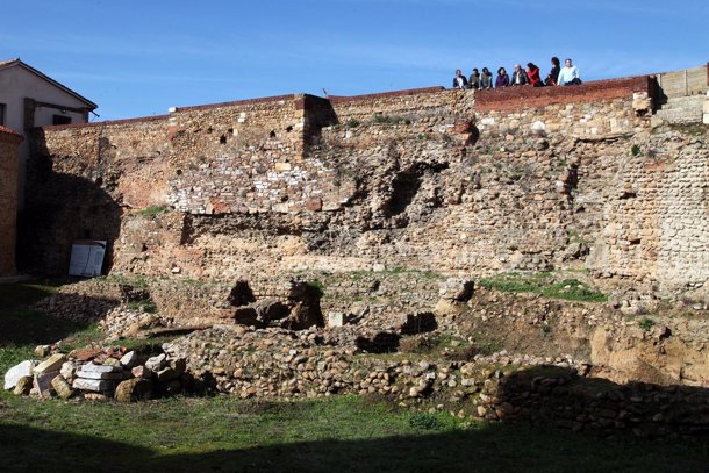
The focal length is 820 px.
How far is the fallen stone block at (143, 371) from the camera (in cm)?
1274.2
